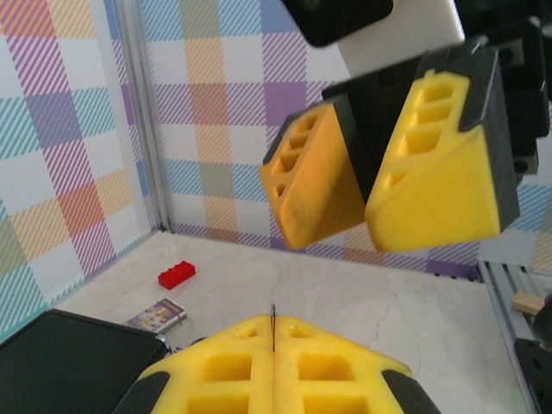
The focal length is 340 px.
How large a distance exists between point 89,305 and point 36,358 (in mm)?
186

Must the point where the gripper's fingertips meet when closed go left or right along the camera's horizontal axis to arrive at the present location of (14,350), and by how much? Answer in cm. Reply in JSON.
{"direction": "left", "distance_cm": 31.7}

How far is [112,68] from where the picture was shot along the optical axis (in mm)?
710

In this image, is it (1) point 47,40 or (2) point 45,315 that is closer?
(2) point 45,315

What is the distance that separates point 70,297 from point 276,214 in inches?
24.93

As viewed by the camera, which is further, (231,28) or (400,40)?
(231,28)

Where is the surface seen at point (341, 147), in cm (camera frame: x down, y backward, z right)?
(-2.6, -14.6, 3.0)

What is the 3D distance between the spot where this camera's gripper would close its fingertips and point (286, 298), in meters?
0.508

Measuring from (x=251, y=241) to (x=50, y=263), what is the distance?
1.401ft

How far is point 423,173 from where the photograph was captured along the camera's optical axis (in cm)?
8.9

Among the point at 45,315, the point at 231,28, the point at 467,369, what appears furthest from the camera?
the point at 231,28

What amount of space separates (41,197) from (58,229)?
6.9 centimetres

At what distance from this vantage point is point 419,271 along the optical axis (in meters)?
0.718

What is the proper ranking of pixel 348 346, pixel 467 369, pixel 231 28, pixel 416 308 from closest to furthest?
pixel 348 346 → pixel 467 369 → pixel 416 308 → pixel 231 28

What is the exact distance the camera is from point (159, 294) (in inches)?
23.93

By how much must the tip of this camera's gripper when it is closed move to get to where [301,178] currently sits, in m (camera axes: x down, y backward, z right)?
(-0.046, -0.029, 0.010)

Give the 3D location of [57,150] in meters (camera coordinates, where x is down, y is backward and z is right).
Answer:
(-0.105, -0.612, -0.390)

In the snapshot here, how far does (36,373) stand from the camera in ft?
1.249

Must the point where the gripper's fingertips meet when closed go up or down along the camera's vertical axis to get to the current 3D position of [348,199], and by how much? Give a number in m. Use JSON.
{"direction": "up", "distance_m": 0.039}

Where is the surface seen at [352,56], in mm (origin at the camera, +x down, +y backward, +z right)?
(-72, -159, 38)

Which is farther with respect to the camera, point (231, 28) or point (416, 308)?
point (231, 28)

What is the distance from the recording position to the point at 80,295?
2.012 ft

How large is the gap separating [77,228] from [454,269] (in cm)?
76.8

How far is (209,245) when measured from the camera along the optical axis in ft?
2.513

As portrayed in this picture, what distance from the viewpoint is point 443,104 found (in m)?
0.103

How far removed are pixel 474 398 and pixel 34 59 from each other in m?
0.812

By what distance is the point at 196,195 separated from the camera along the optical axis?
0.854 m
